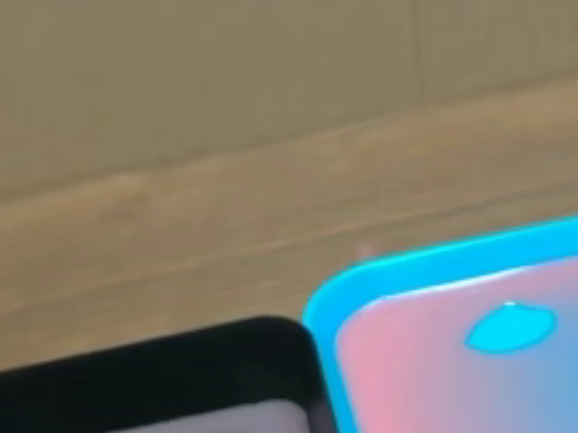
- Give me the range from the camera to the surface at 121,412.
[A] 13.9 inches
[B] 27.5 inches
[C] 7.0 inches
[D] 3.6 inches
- [A] 13.9 inches
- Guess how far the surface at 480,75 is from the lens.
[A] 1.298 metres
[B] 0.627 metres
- [B] 0.627 metres
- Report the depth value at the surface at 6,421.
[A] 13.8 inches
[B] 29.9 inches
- [A] 13.8 inches
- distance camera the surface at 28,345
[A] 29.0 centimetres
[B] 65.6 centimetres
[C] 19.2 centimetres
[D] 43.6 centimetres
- [D] 43.6 centimetres
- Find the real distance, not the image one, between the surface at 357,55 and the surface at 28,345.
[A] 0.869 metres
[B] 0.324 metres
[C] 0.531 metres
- [B] 0.324 metres
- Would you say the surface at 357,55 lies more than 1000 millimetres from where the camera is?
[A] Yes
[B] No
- [B] No
